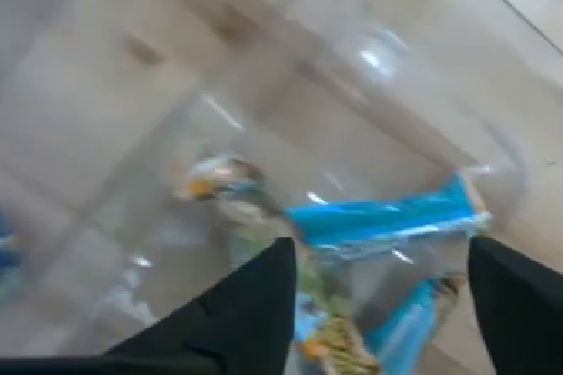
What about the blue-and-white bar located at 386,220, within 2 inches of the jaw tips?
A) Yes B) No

B

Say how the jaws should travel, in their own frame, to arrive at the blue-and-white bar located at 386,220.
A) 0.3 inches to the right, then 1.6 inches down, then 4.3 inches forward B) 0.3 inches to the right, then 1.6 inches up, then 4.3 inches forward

A

